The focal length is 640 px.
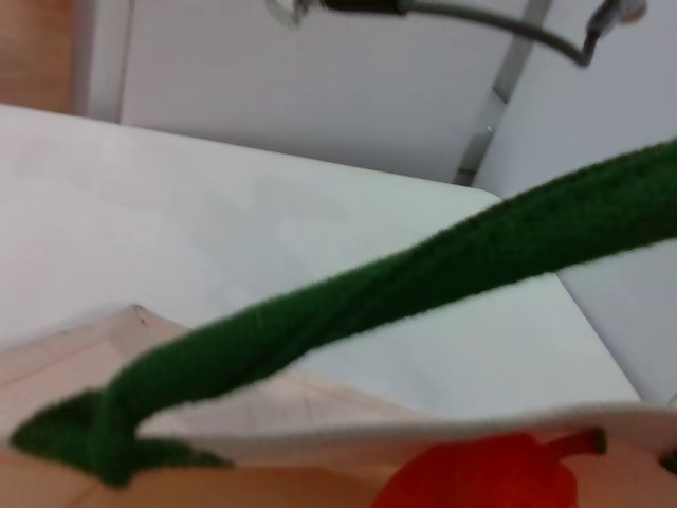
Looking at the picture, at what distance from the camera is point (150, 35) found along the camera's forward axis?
0.636 m

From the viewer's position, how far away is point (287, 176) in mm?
635

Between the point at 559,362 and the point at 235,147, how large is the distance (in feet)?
1.234

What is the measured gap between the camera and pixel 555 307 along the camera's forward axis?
56.2 cm

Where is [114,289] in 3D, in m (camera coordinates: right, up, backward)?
(-0.154, -0.023, -0.429)

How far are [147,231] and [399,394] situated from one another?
0.751 feet

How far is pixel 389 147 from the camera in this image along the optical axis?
2.480ft

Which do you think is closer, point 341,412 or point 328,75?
point 341,412

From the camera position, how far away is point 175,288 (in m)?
0.445

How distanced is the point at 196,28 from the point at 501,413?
1.523 feet

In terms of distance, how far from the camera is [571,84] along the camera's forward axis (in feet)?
2.085

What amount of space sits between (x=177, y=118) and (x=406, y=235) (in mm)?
278

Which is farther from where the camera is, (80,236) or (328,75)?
(328,75)

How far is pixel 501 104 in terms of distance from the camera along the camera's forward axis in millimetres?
759

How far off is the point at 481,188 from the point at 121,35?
17.05 inches

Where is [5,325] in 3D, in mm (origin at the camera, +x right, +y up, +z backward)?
(-200, -41, -380)

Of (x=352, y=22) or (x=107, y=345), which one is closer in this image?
(x=107, y=345)

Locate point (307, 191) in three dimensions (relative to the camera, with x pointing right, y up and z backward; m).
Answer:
(-0.037, 0.062, -0.617)

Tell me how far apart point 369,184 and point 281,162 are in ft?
0.307

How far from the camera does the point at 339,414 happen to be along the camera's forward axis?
1.275 ft

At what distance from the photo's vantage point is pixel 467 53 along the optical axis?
2.336 ft
